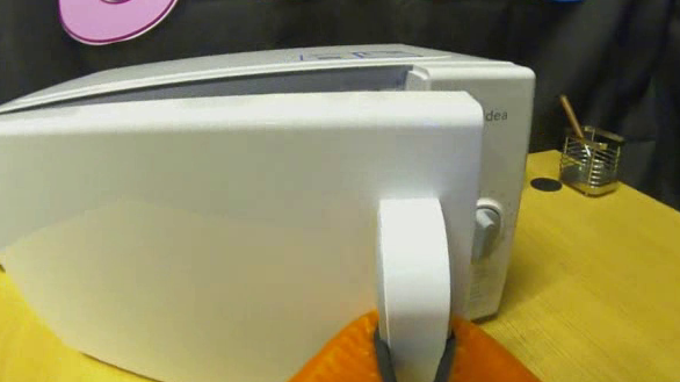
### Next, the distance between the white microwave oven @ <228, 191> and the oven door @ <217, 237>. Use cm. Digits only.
2.2

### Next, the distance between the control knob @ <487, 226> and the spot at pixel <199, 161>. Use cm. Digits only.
17.8

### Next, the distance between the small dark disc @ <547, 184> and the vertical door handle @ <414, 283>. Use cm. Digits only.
52.5

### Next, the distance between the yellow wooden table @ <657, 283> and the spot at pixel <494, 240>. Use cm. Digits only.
24.1

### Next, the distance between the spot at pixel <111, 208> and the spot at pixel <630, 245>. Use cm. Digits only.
49.5

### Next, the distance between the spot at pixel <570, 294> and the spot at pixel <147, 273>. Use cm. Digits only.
35.0

